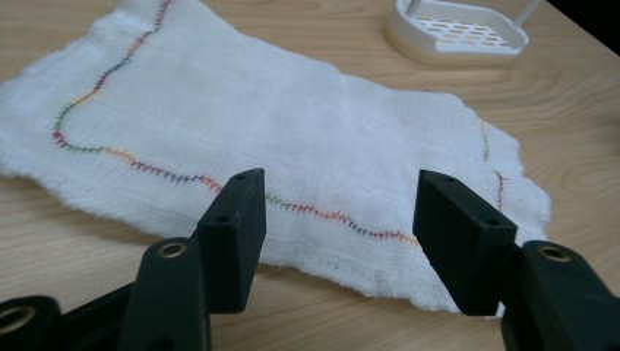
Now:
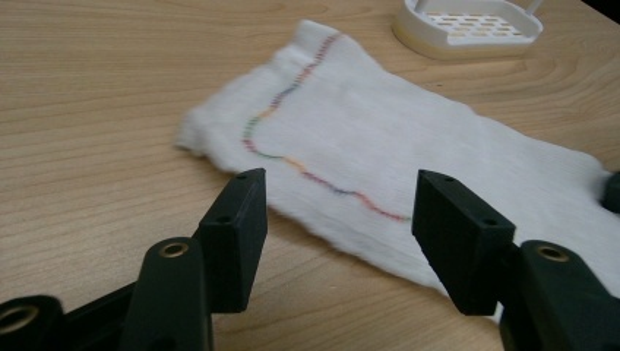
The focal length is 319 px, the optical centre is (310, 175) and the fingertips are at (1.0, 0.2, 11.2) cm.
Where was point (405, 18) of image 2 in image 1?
[395, 20]
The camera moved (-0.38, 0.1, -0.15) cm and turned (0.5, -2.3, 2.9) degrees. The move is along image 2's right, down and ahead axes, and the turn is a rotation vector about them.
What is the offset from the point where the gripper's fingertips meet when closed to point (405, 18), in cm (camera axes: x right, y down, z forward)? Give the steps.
In image 1: (395, 20)
Lens distortion: small
Corrected for the turn = (395, 20) rotated by (-0.5, 2.3, -2.9) degrees = (400, 17)
Disparity in x = 400 - 405 = -5 px, too small to triangulate
Depth ~ 26.6 cm
Right of the camera ~ 8.0 cm
Down from the camera ~ -13.3 cm
From the fingertips = (right, down, depth) - fingertips = (8.0, -13.3, 26.6) - (1.0, 0.2, 11.2) = (7.0, -13.5, 15.4) cm
Between the fingers? no
